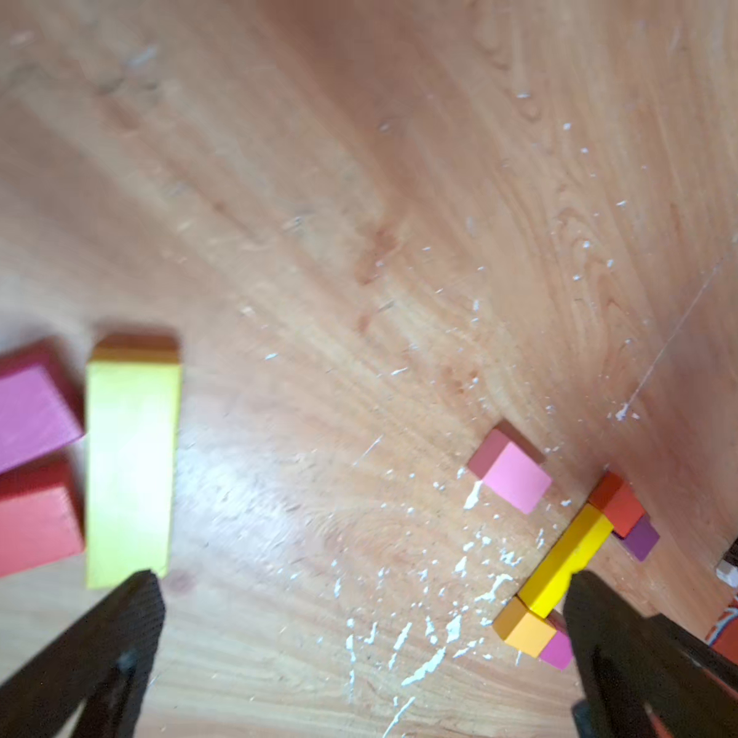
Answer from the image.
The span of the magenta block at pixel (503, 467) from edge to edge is 1.1 in.
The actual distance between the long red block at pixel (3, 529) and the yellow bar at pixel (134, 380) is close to 2.5 in.
